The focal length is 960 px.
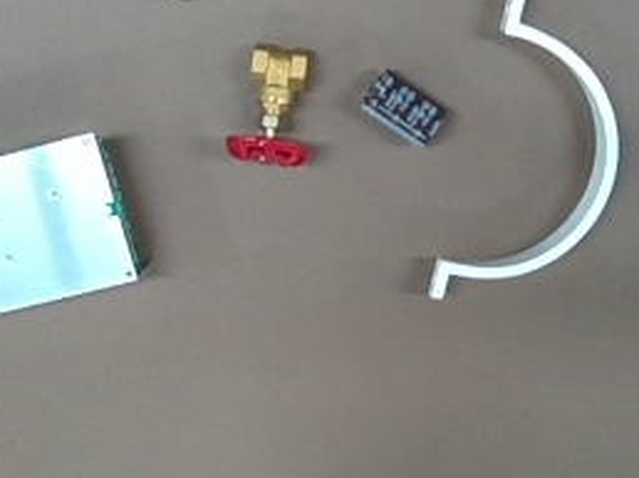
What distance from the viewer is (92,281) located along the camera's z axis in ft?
2.01

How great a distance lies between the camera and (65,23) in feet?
1.99

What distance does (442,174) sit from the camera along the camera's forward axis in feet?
2.05

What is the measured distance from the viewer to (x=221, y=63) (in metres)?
0.61

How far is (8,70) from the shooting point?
616 millimetres

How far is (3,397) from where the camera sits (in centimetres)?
67.3

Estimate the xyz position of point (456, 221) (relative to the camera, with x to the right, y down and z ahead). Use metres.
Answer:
(0.089, -0.012, 0.633)

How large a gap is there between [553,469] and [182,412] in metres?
0.26

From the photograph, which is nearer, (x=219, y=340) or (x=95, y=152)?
(x=95, y=152)

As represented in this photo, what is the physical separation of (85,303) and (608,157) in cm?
35.6

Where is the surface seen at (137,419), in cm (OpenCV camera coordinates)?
(-12.8, 12.6, 67.4)

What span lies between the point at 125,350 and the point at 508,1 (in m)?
0.34

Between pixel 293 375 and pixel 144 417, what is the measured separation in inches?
4.30

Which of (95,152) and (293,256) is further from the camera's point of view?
(293,256)

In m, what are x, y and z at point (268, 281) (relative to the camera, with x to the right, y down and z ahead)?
(-0.035, 0.028, 0.647)

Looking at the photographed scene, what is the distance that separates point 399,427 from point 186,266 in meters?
0.18

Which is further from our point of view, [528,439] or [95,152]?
[528,439]

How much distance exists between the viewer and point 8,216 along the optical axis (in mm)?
604

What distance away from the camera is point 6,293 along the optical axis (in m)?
0.62

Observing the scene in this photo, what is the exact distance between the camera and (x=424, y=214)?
0.63m

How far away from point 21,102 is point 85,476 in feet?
0.88
